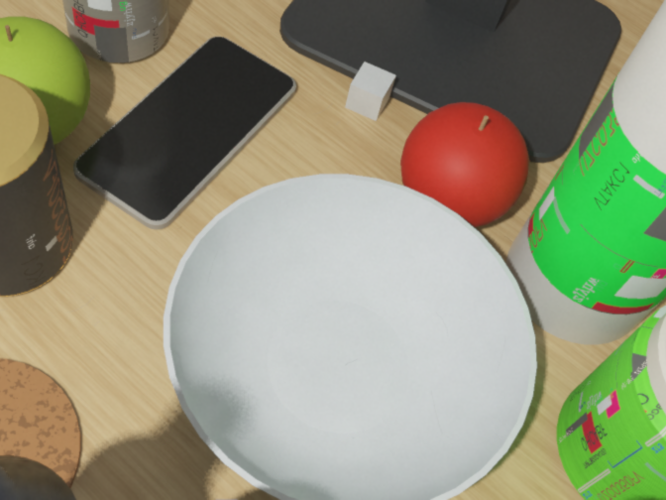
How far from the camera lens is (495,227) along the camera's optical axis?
0.543 m

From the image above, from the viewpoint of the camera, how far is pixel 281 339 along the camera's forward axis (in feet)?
1.563

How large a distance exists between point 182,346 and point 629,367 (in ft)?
0.704

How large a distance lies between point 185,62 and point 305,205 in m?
0.153

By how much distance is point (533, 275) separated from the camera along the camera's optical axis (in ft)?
1.609

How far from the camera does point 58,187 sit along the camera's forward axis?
0.437 metres

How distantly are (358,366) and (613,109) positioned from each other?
0.625ft

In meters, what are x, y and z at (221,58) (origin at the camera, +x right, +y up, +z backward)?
(-0.076, 0.130, -0.573)

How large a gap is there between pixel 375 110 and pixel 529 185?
113 mm

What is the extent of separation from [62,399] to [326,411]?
0.140 m

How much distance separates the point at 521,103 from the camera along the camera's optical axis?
1.927 ft

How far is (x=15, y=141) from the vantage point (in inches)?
15.44

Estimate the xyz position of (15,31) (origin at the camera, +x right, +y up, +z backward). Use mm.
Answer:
(-181, 124, -474)

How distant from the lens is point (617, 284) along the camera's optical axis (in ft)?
1.471

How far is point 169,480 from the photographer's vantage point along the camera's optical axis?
43.1cm

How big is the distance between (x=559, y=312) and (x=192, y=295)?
20.8 cm

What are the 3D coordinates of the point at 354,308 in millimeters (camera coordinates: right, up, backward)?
(12, -34, -494)

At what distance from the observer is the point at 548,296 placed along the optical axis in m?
0.487
